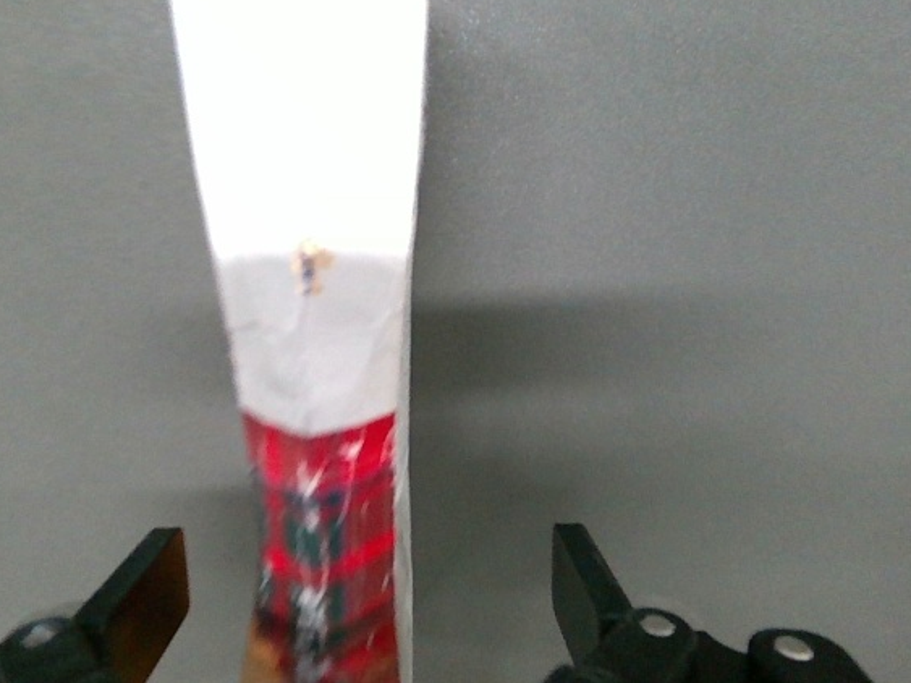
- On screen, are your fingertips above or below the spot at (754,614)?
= above
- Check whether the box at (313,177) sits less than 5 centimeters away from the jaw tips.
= no
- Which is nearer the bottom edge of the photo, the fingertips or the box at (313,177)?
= the fingertips
